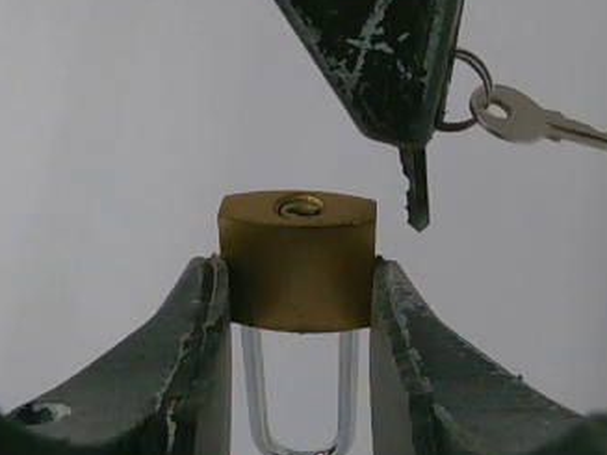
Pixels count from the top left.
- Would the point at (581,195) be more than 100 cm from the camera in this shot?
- No.
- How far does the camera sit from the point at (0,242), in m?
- About 0.632 m from the camera.
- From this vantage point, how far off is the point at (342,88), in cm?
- 13.2 cm from the camera.
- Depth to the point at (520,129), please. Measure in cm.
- Maybe 13.3 cm.
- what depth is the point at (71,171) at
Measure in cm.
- I'd estimate 64.3 cm.
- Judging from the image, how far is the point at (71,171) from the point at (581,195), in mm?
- Estimated: 465 mm.
